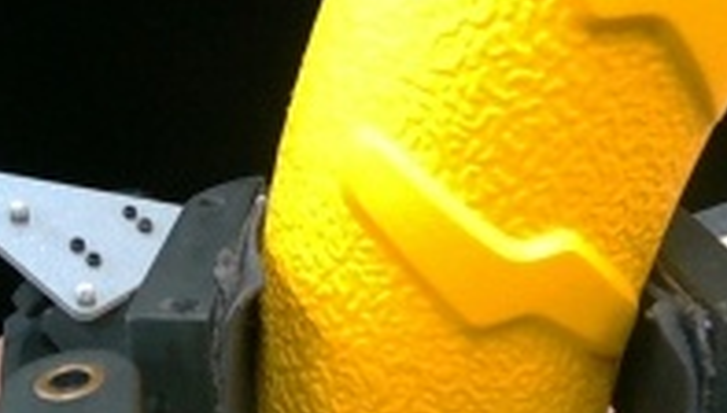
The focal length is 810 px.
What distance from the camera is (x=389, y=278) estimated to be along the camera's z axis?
7.6 cm

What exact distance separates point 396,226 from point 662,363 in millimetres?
30

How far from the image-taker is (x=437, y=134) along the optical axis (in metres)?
0.071

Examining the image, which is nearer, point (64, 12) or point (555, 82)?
point (555, 82)

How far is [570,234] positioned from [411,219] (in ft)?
0.048

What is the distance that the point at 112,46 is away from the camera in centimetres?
101.4

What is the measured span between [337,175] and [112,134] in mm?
1054

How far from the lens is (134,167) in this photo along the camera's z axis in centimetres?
109.8

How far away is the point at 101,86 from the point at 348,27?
103.1cm

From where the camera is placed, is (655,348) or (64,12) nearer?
(655,348)

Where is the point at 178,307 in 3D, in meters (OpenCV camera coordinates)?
(-0.017, 0.010, 0.076)

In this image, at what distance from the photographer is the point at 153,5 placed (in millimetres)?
999

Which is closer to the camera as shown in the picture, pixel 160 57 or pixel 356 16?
pixel 356 16

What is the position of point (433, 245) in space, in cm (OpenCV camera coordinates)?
(0.6, 0.3, 7.3)

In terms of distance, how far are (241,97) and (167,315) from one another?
1.024 m

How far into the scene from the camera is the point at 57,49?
1.006 meters

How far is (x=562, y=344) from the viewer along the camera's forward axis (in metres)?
0.078

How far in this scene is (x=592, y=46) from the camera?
67 millimetres

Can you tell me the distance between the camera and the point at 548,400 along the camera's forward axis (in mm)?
80

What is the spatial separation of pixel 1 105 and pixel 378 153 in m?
1.076

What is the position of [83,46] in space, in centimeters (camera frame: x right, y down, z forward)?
(-35.5, -20.3, 100.9)
